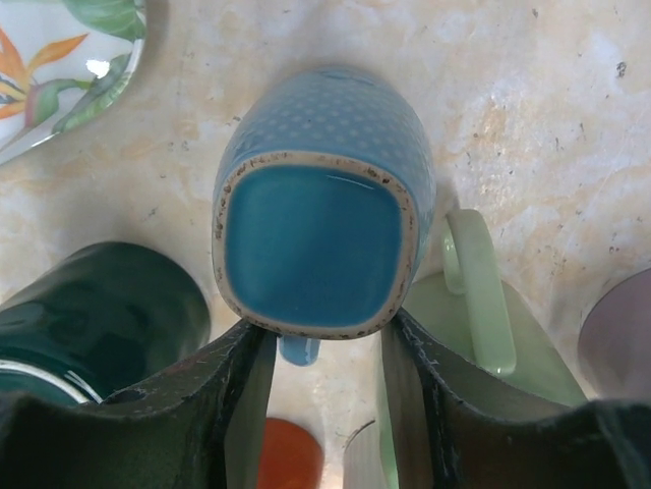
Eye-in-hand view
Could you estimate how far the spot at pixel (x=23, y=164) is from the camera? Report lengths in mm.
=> 217 mm
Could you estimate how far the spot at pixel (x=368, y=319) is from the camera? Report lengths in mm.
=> 104 mm
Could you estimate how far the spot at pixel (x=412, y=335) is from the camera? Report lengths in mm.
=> 106 mm
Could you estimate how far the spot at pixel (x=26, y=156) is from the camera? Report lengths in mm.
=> 215 mm
